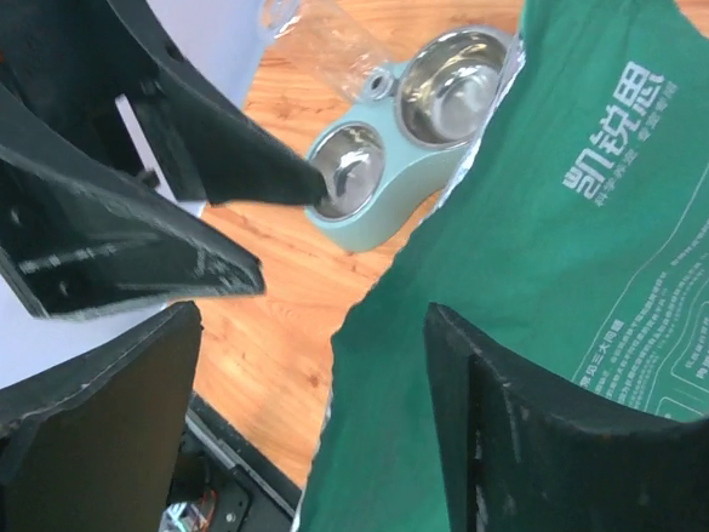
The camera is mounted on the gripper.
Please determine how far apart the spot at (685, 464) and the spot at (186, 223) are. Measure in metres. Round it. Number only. 0.14
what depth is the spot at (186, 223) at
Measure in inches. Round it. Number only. 6
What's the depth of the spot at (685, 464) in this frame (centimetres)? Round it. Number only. 4
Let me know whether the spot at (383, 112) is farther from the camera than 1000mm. no
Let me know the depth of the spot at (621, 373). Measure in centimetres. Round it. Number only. 19
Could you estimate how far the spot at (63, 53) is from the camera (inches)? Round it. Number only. 7
